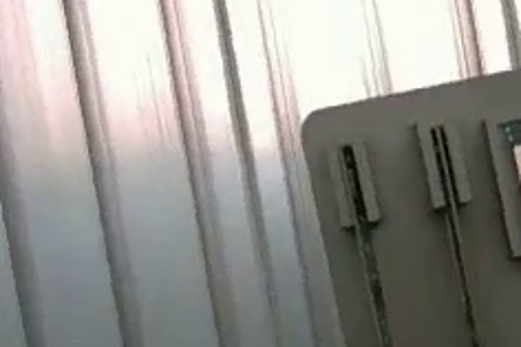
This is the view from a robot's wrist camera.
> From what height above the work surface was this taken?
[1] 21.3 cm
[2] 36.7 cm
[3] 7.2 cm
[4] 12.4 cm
2
